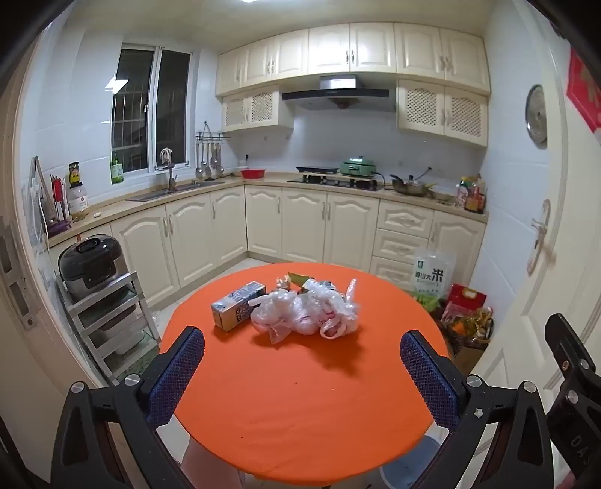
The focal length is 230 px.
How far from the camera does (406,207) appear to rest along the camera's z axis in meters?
1.546

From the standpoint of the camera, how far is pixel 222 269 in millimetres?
2126

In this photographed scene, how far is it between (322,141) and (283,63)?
0.910 m

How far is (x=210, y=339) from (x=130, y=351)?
2.518ft

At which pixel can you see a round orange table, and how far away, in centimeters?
[300,406], 29.3 centimeters

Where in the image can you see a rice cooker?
(92, 269)

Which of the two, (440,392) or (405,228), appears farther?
(405,228)

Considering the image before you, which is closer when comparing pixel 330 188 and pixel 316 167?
pixel 330 188

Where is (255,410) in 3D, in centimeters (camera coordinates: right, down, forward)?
(-6.3, 20.3, 28.2)

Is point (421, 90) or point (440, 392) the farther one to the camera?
point (421, 90)

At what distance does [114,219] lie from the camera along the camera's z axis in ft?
3.536

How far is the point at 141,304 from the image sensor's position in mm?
772

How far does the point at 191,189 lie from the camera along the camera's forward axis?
169.2cm

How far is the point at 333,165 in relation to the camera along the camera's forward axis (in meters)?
2.224

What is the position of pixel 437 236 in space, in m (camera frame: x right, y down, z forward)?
(0.977, -0.199, 1.499)

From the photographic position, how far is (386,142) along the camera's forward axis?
6.225 ft

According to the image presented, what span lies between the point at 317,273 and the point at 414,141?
6.121 ft

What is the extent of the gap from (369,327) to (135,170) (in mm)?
2241

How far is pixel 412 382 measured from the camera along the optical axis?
1.044 feet

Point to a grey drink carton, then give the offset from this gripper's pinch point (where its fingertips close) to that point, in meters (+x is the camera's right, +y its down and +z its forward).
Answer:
(237,305), offset (-0.122, 0.043, 0.311)
